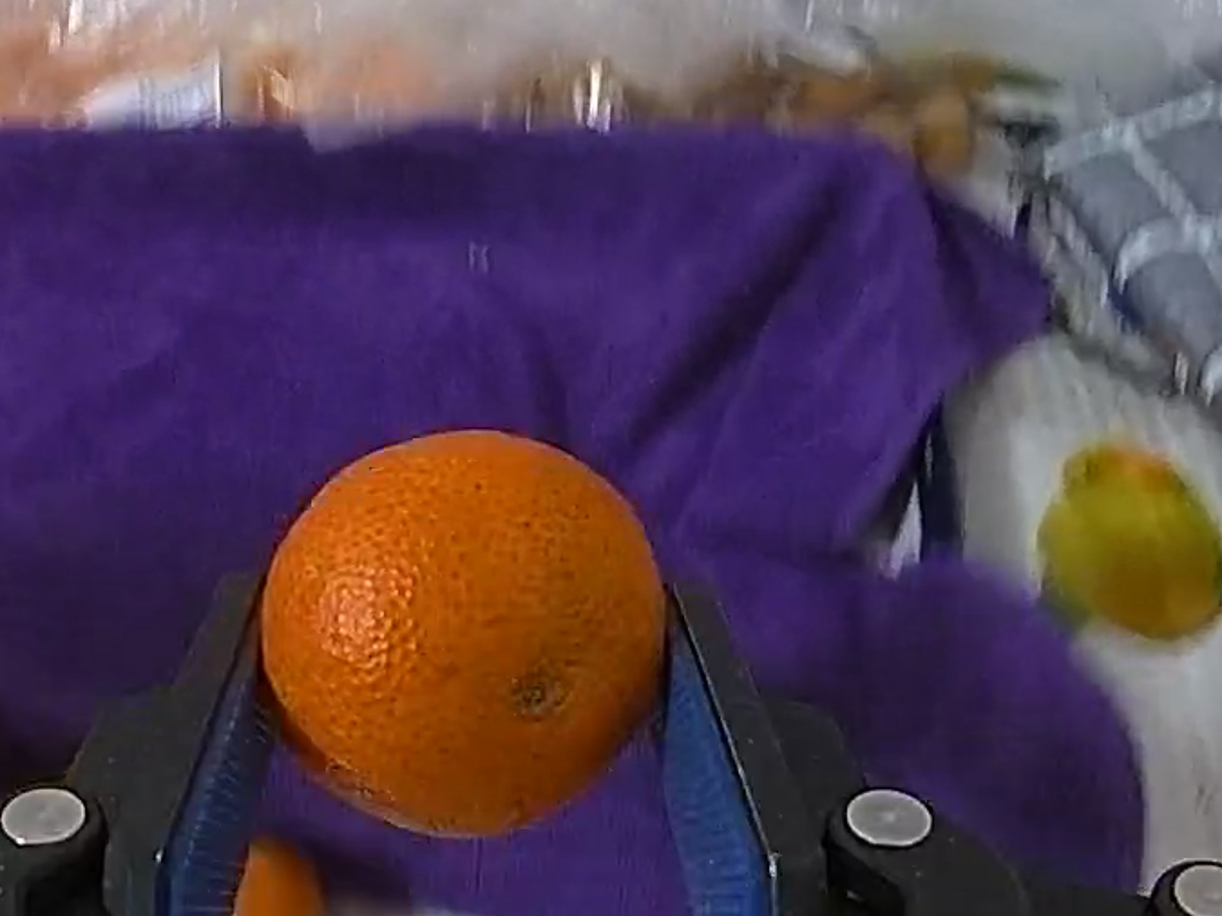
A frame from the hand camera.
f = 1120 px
[INFO] the large round orange at pixel [466, 598]_width: 38 mm
[INFO] far object the large round orange at pixel [466, 598] vs the grey checked cloth at pixel [1170, 247]: The grey checked cloth
